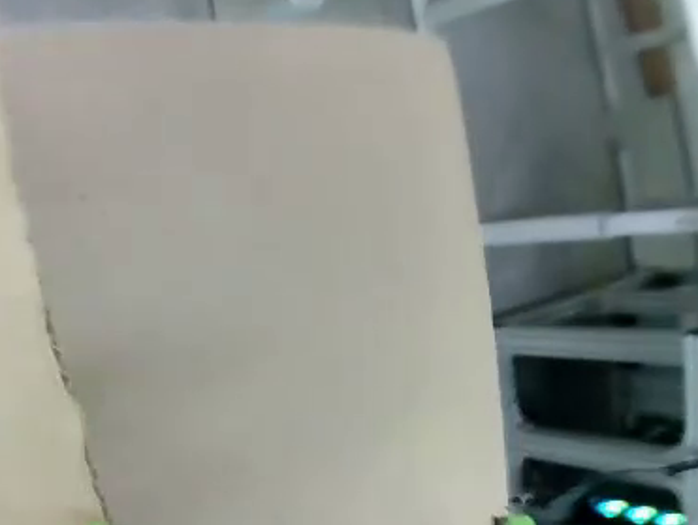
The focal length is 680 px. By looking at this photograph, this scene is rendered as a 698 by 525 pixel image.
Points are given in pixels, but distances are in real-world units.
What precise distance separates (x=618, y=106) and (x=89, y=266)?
2.473m

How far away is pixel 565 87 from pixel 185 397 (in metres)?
2.119

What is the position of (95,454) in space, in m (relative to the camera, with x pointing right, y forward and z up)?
(-0.133, 0.330, -0.100)

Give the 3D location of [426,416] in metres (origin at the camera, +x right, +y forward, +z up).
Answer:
(0.057, 0.481, -0.110)

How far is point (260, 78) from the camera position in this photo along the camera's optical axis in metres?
0.406

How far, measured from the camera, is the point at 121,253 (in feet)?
1.134

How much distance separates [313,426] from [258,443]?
4.1 cm

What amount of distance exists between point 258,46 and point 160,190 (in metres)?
0.115

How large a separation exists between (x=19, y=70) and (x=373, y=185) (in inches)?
9.39

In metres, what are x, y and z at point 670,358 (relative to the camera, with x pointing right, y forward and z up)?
(0.659, 1.273, -0.179)

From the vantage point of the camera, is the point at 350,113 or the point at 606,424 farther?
the point at 606,424

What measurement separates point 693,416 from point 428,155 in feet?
3.545

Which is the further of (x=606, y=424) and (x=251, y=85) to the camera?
(x=606, y=424)

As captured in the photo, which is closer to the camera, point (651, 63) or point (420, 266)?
point (420, 266)

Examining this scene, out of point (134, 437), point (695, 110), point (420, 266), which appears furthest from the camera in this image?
point (695, 110)

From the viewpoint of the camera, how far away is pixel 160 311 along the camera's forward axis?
0.359 m

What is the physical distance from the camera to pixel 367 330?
1.473 ft

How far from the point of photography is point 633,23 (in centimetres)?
251.3

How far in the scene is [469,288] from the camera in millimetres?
514

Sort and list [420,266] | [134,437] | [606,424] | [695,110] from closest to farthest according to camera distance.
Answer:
[134,437]
[420,266]
[606,424]
[695,110]

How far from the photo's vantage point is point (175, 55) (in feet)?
1.218

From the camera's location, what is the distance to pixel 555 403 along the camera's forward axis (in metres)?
1.846

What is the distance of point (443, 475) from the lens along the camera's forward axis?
0.491 metres
